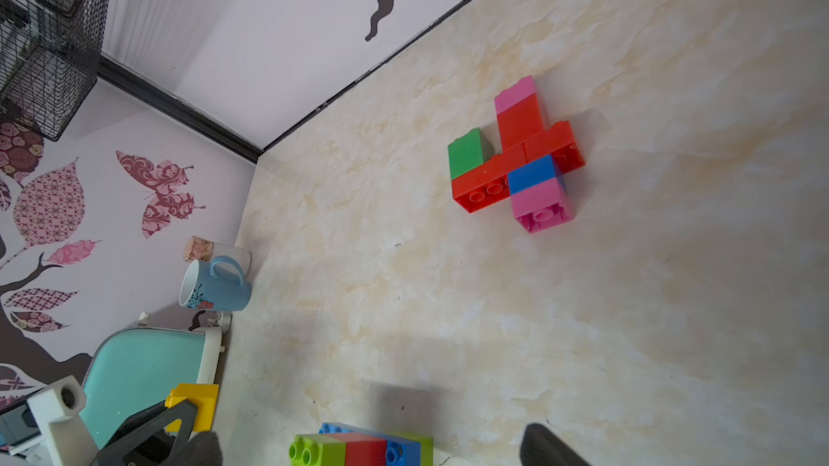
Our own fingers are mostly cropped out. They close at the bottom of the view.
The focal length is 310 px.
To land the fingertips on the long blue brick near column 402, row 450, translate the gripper 0.8 inches right, 4.4 inches down and 3.1 inches forward.
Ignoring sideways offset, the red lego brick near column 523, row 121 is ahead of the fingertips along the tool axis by 8.2 inches.
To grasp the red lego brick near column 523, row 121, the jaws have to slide right.
